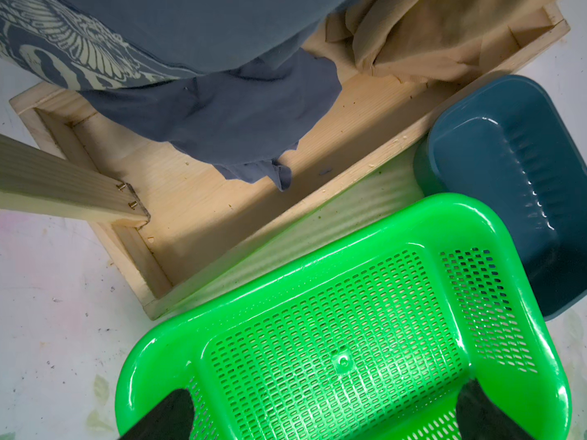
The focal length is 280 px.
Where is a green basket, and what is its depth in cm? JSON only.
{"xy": [324, 365], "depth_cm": 32.8}
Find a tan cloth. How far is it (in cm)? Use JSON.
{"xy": [417, 43], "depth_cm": 27.9}
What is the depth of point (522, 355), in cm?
28.2
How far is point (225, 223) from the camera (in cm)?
32.2
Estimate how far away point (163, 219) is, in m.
0.32
